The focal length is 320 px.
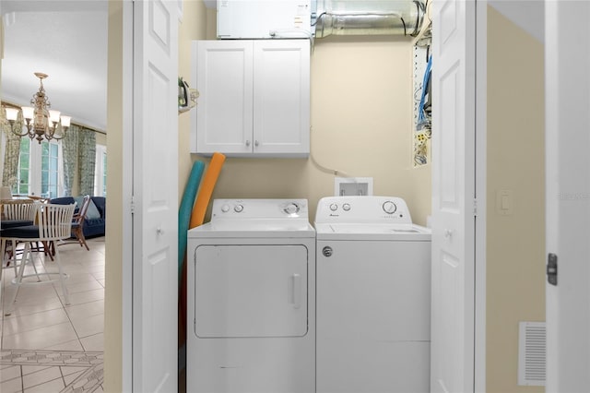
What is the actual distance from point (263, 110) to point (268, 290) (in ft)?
3.74

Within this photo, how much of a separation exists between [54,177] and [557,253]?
25.8ft

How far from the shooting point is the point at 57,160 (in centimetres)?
644

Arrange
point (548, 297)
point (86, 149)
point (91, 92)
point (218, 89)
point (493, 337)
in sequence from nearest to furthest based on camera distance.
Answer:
1. point (548, 297)
2. point (493, 337)
3. point (218, 89)
4. point (91, 92)
5. point (86, 149)

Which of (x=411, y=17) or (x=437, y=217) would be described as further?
(x=411, y=17)

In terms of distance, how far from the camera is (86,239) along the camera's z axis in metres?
5.84

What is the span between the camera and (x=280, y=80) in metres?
2.06

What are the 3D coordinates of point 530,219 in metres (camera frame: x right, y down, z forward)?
(1.02, 0.10, 1.37)

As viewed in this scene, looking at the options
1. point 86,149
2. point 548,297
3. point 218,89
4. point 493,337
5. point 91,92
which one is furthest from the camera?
point 86,149

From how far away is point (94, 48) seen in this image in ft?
11.3

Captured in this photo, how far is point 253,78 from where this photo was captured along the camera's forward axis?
2062 mm

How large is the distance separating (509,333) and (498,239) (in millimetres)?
426

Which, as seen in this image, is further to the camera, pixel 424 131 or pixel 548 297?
pixel 424 131

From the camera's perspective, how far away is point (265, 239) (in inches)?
64.5

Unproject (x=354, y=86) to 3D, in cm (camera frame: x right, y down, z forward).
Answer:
(45, -83, 237)

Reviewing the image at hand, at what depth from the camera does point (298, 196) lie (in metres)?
2.39

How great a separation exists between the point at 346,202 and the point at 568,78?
62.3 inches

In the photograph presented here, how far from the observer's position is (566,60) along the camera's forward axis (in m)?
0.60

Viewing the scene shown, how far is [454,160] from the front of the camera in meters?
1.32

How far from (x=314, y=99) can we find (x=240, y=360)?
1.80 metres

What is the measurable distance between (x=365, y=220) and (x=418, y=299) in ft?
2.07

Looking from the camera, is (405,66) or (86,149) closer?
(405,66)

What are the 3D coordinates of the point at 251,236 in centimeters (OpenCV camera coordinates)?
(-23, 21, 163)
